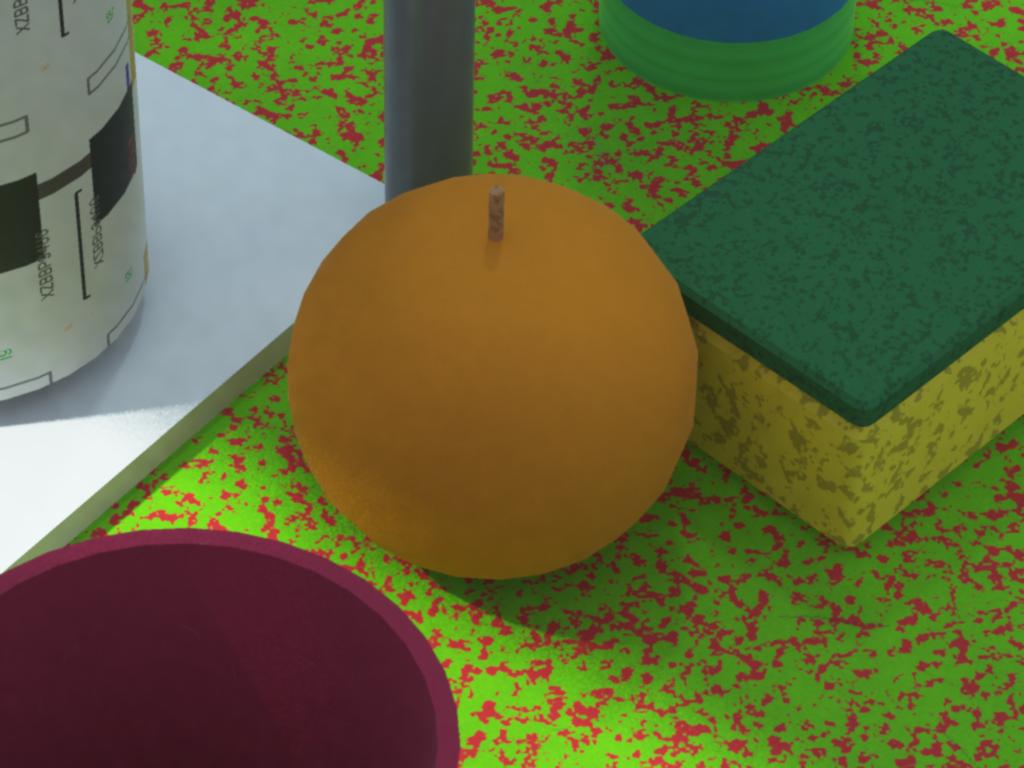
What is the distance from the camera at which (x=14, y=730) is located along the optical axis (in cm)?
54.2

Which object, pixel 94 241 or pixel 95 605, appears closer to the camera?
pixel 95 605

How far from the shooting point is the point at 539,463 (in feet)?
2.011

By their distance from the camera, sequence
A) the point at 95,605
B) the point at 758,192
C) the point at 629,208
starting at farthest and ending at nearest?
the point at 629,208
the point at 758,192
the point at 95,605

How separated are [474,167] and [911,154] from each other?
93 millimetres

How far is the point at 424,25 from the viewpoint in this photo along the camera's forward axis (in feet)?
2.197

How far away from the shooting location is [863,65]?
0.752 m

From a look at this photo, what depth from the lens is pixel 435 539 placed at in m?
0.624

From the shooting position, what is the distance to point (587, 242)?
624 millimetres

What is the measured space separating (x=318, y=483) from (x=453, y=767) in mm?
141

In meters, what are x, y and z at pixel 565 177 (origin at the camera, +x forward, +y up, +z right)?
(0.727, 0.039, 0.010)

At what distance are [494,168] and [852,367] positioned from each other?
11.4cm

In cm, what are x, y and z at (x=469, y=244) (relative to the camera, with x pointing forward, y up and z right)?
(61.9, 2.3, -0.7)

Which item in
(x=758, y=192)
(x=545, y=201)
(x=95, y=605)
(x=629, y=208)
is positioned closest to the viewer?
(x=95, y=605)

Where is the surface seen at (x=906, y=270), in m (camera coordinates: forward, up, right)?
(0.657, 0.020, 0.068)

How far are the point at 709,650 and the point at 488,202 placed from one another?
0.085 meters

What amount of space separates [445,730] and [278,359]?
0.188 meters

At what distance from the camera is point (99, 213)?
653mm

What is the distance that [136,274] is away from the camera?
67.7 cm

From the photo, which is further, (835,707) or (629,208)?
(629,208)

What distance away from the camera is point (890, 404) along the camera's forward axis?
2.094ft

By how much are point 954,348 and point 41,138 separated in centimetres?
15.7
